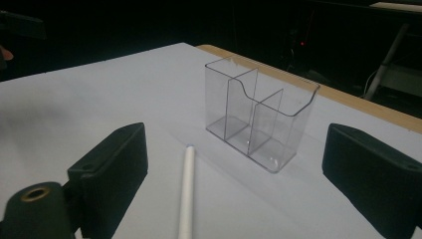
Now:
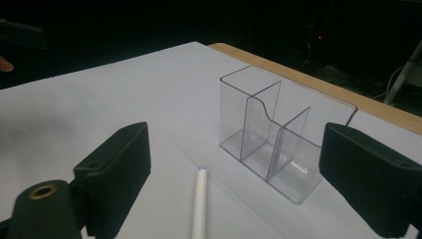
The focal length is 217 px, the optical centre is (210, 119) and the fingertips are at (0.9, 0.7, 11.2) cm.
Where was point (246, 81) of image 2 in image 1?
[228, 66]
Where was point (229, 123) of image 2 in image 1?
[213, 109]
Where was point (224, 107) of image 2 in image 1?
[209, 91]
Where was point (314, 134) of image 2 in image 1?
[288, 109]
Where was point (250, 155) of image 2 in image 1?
[233, 136]
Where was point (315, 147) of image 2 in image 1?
[288, 118]
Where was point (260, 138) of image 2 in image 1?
[242, 122]
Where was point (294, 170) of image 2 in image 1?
[272, 147]
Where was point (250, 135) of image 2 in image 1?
[232, 119]
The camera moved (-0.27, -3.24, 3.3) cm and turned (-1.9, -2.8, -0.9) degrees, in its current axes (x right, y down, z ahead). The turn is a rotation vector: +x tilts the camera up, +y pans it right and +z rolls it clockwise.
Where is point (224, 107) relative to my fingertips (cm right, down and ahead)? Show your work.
Match in image 1: (209, 91)
Lens distortion: small
Without the rotation = (209, 91) rotated by (1.9, 2.8, 0.9) degrees = (220, 84)
Parallax in y = 84 - 107 = -23 px
Pixels from centre = 84 - 119 = -35 px
Depth = (focal length × move down - pixels from centre × move ahead) / parallax = (217 × (-3.24) - (-35) × 3.3) / (-23) = (-703.08 - (-115.5)) / (-23) = -587.58 / (-23) = 25.5 cm
Right of the camera = (x - centre x) × depth / focal length = (224 - 210) × 25.5 / 217 = 1.6 cm
Down from the camera = (y - centre y) × depth / focal length = (107 - 119) × 25.5 / 217 = -1.4 cm
From the fingertips = (right, down, depth) - fingertips = (1.6, -1.4, 25.5) - (0.9, 0.7, 11.2) = (0.7, -2.1, 14.3) cm
Between the fingers? no
